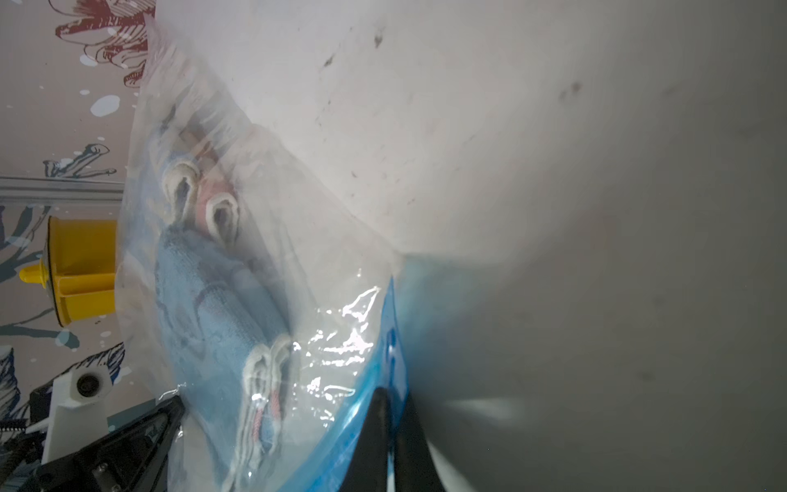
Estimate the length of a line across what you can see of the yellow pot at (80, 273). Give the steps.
Physical size: about 16.0 cm
Edges: (66, 325), (69, 220)
Size in pixels = sqrt((69 - 66)^2 + (325 - 220)^2) = 105 px
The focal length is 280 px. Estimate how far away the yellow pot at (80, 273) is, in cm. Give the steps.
Distance from the camera = focal length * physical size / size in pixels = 280 * 16.0 / 105 = 42.7 cm
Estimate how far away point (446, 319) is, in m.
0.083
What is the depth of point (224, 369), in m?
0.165
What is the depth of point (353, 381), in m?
0.112
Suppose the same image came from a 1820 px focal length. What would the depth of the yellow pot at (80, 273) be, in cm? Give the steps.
Distance from the camera = focal length * physical size / size in pixels = 1820 * 16.0 / 105 = 277.3 cm
